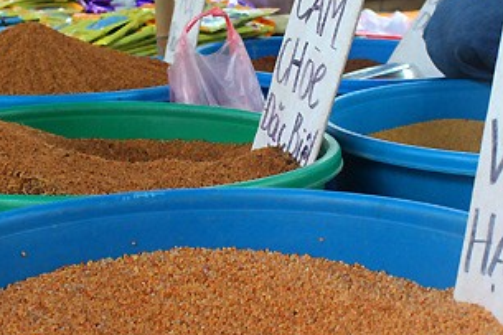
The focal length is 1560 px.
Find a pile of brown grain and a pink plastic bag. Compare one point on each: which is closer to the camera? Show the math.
Pile of brown grain: at (66, 162), depth ≈ 193.4 cm
Pink plastic bag: at (215, 73), depth ≈ 227.2 cm
Depths: 193.4 < 227.2
Closer to the camera: pile of brown grain
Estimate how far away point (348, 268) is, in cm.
170.4
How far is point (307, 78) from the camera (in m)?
1.94
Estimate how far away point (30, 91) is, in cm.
228.5
